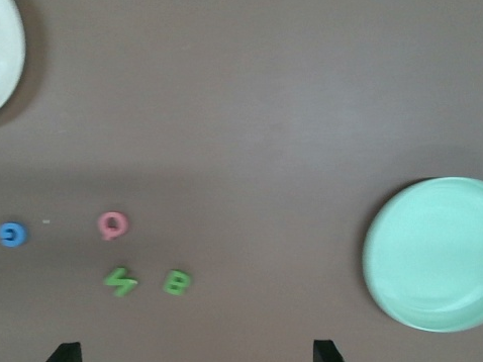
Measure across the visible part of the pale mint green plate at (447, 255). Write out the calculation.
True size ≈ 19.7 cm
Edges: (447, 177), (447, 331)
Size in the image = 331 − 177 = 154 px
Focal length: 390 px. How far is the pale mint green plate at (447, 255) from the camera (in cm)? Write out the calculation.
Depth = focal length × true size ÷ size in the image = 390 × 19.7 ÷ 154 = 49.9 cm
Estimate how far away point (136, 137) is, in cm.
48.3
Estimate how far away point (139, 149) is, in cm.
48.6
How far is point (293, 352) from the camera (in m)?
0.525
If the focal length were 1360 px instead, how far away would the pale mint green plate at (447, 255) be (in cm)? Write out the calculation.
Depth = focal length × true size ÷ size in the image = 1360 × 19.7 ÷ 154 = 174.0 cm
